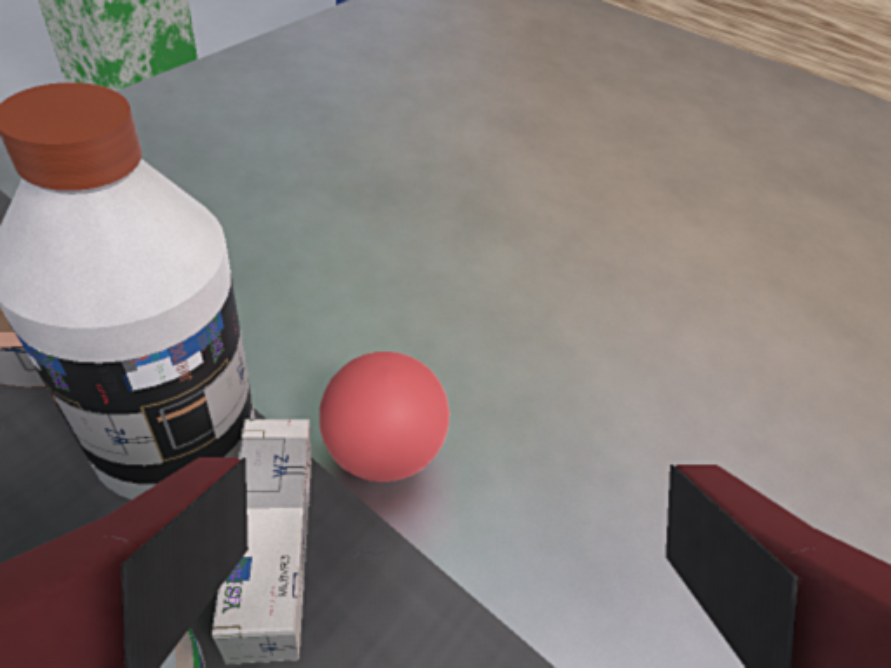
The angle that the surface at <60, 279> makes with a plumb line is 34 deg.
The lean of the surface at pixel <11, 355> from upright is 1 deg.
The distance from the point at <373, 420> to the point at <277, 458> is 3.7 centimeters.
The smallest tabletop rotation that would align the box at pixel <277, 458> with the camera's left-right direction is 85 deg.
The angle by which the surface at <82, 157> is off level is 90 deg.
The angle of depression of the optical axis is 47 deg.
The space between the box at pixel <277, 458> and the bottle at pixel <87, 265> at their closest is 0.5 centimeters.
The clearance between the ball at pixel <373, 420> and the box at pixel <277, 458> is 0.4 centimeters.
